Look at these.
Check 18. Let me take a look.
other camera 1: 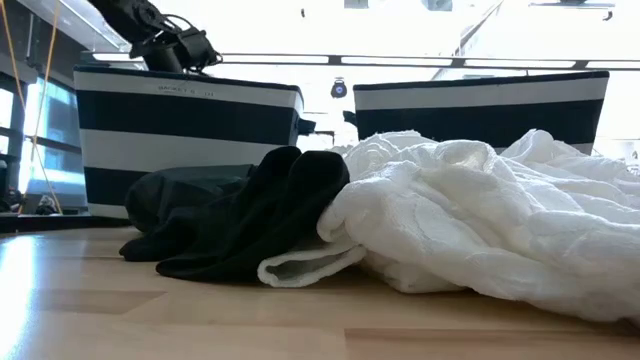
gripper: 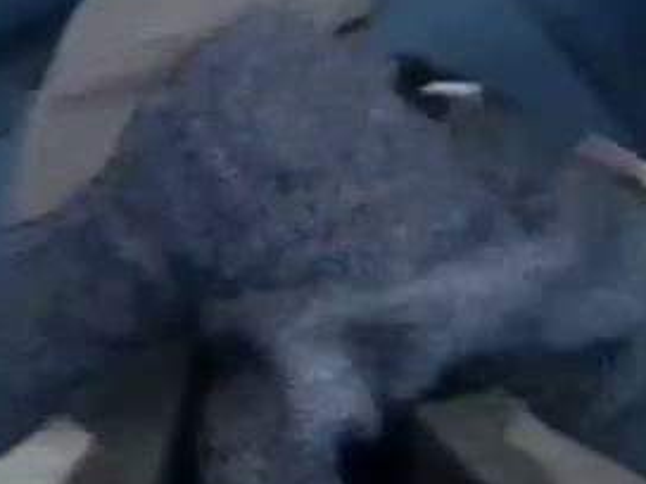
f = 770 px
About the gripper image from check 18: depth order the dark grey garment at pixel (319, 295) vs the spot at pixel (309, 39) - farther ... spot at pixel (309, 39)
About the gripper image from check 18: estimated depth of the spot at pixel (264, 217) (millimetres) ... 96
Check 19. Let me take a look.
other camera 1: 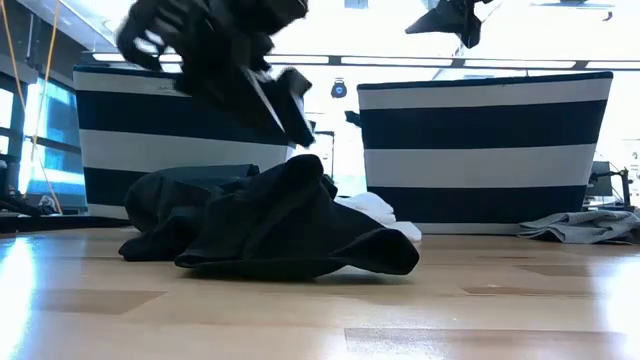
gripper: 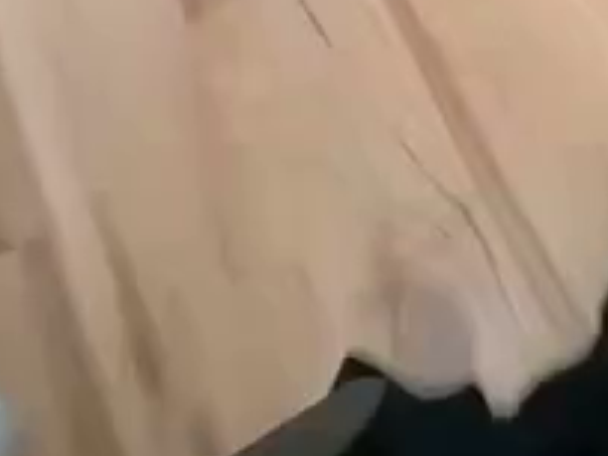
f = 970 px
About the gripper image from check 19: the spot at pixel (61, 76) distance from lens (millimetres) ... 253
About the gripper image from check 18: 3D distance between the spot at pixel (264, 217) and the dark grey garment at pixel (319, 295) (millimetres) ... 13
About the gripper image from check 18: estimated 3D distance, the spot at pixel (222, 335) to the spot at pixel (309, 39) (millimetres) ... 47
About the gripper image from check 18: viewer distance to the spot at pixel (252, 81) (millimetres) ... 106
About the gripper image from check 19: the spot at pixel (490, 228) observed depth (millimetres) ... 211
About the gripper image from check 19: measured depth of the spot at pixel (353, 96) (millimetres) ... 231
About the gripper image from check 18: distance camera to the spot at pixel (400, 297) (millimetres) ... 90
